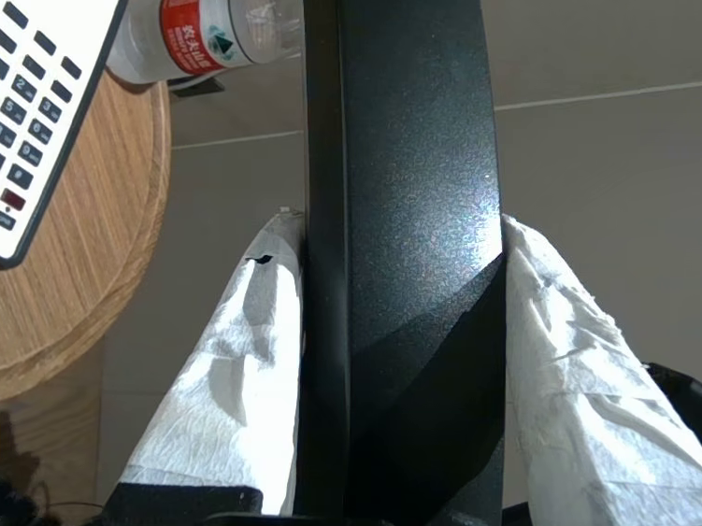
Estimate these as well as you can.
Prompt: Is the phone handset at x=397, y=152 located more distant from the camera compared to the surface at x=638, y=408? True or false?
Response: True.

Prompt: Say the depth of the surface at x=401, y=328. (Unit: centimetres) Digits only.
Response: 9.5

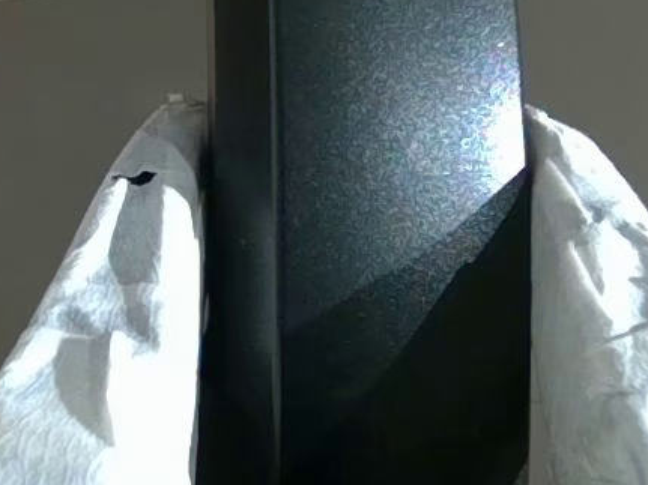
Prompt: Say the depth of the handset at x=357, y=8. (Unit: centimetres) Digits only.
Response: 9.8

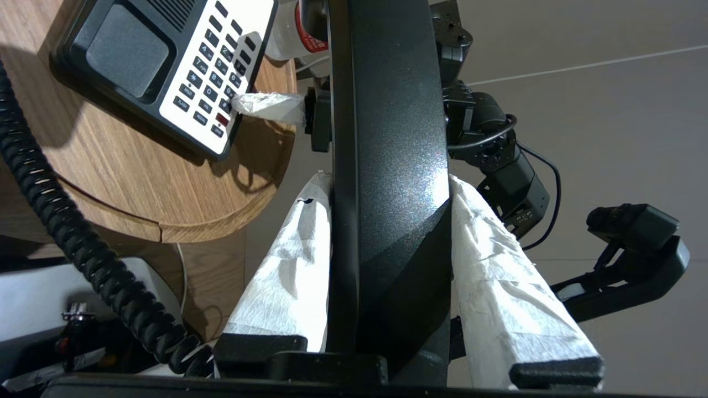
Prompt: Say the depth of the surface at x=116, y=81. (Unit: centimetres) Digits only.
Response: 26.7

